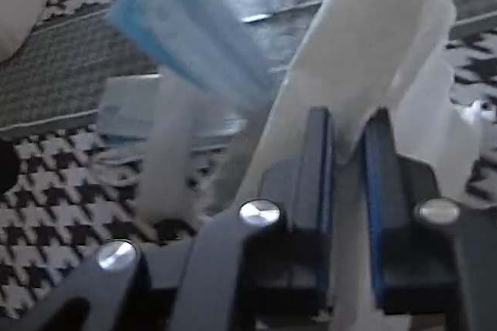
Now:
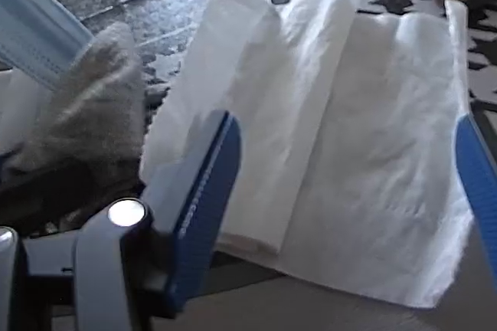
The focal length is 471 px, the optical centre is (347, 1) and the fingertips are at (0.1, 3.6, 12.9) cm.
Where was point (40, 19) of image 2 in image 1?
[226, 33]
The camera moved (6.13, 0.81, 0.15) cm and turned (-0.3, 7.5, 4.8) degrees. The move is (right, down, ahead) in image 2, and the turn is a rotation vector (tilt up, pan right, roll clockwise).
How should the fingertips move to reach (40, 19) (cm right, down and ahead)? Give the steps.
Same point in image 1: (226, 33)
Lens distortion: too large to triangulate
Depth ≈ 17.0 cm
Right of the camera ≈ -13.1 cm
Down from the camera ≈ 0.8 cm
From the fingertips = (right, down, depth) - fingertips = (-13.1, 0.8, 17.0) - (0.1, 3.6, 12.9) = (-13.2, -2.8, 4.1) cm
Between the fingers? no
